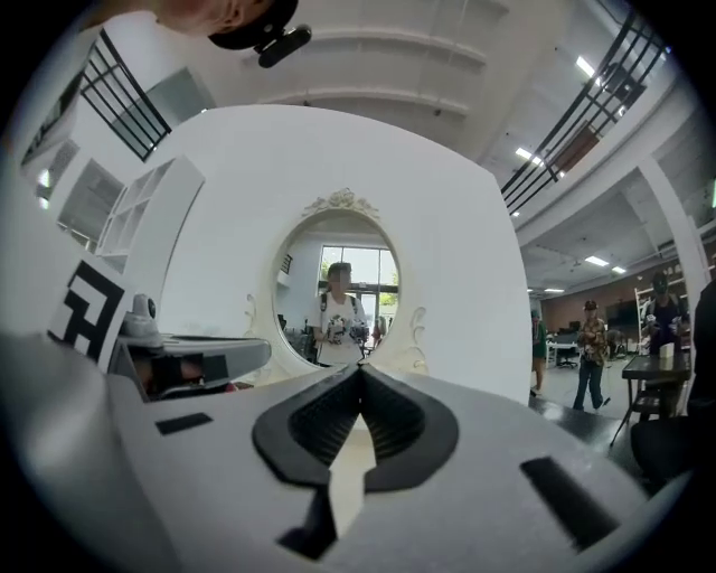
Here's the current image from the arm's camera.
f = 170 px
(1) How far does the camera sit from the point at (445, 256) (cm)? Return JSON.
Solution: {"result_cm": 61.0}
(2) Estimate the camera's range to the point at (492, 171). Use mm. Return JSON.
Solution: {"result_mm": 3175}
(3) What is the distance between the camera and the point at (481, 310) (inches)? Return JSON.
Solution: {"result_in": 22.6}
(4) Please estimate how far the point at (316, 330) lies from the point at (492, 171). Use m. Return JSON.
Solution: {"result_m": 5.325}
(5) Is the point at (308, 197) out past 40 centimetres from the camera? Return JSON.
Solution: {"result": true}
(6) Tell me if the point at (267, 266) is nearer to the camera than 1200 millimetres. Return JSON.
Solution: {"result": true}
